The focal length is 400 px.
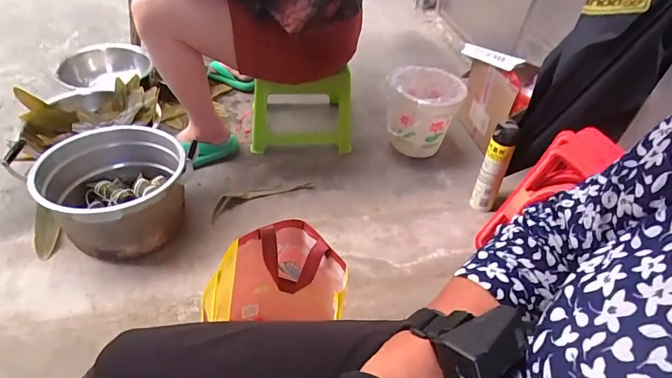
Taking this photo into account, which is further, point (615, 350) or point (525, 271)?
point (525, 271)

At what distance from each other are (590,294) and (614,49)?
0.817 m

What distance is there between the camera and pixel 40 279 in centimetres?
90.5

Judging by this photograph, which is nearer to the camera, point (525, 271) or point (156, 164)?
point (525, 271)

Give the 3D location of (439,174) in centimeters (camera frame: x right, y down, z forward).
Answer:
(32.3, -4.4, 125.9)

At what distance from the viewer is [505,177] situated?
3.744 ft

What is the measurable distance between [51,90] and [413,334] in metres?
1.723

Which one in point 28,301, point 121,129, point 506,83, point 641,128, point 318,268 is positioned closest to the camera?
point 318,268

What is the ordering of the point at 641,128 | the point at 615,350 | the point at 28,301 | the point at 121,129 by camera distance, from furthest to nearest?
1. the point at 121,129
2. the point at 28,301
3. the point at 641,128
4. the point at 615,350

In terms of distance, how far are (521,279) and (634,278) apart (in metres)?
0.123

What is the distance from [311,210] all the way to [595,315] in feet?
3.024

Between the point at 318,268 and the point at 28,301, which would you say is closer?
the point at 318,268

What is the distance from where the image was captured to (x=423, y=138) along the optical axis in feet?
4.048

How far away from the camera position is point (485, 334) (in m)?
0.259

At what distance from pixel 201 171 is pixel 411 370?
103.3 cm

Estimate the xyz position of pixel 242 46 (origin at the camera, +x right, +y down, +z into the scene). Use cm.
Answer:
(-21.7, -33.0, 94.0)

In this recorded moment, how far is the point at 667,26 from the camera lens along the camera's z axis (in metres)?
0.745

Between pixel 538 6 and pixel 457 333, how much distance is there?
1.357 metres

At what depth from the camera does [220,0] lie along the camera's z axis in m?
0.936

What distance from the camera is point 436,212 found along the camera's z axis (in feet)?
3.797

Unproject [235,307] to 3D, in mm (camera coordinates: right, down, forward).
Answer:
(-198, 232, 795)

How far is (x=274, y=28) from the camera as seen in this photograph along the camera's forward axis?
0.910m

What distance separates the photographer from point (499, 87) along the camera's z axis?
1210mm
